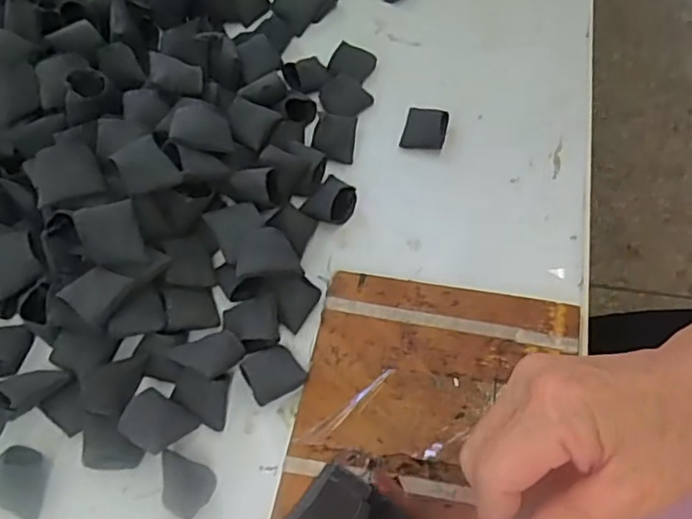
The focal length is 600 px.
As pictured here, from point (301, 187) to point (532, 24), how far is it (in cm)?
28.3

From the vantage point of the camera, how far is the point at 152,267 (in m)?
0.422

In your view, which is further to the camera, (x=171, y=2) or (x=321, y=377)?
(x=171, y=2)

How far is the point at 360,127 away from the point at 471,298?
0.187 m

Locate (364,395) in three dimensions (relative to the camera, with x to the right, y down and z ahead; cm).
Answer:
(1.3, 8.8, 40.0)

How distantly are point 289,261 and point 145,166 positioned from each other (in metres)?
0.114

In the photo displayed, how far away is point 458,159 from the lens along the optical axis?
48.8cm

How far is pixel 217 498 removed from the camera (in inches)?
15.70

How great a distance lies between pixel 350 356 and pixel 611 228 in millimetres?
1045

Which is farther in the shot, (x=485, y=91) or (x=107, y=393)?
(x=485, y=91)

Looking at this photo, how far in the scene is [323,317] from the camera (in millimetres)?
428

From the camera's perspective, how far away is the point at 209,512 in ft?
1.300

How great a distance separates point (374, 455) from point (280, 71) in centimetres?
32.9

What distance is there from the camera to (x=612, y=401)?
0.660 ft

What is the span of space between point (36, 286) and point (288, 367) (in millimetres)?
189

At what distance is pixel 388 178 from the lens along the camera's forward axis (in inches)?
19.12

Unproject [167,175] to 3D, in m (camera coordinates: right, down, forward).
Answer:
(-0.119, -0.058, 0.427)

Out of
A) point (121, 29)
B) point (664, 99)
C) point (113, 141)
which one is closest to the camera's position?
point (113, 141)

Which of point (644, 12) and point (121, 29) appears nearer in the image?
point (121, 29)

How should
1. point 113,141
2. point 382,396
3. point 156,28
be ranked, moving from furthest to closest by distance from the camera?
1. point 156,28
2. point 113,141
3. point 382,396

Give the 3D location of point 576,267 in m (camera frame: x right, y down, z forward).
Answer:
(0.172, 0.006, 0.431)

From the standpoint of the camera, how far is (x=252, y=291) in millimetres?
459

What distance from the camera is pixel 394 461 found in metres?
0.379
